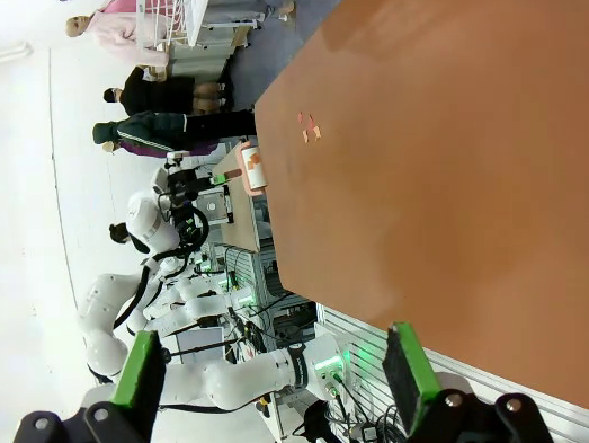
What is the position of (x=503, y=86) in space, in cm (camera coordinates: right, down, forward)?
(23.3, -15.1, 39.6)

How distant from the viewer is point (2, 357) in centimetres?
280.1

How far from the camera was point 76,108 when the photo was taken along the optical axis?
10.447 feet

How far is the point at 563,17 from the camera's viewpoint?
0.971 ft

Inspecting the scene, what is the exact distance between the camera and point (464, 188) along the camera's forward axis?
49.1 cm

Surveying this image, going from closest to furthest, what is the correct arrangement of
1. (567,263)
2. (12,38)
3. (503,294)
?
(567,263)
(503,294)
(12,38)

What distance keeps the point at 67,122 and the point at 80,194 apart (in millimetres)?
676

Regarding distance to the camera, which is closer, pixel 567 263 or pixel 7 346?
pixel 567 263

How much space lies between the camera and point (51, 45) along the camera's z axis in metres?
3.142

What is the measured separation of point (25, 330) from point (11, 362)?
341 millimetres

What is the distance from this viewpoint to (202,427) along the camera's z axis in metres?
3.107

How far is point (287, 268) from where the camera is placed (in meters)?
1.286

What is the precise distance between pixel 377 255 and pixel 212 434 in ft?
10.166

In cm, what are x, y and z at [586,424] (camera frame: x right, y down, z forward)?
(39.7, 26.6, 39.8)

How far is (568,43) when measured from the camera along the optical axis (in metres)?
0.301

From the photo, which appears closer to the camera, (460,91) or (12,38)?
(460,91)

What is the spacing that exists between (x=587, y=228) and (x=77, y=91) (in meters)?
3.825

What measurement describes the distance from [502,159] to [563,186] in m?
0.089

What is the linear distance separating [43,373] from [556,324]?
147.47 inches

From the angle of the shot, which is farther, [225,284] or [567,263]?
[225,284]

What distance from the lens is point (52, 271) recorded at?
3.028m

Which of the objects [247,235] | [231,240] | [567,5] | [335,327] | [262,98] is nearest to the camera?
[567,5]

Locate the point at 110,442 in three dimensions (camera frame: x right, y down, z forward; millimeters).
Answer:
(-46, 56, 85)
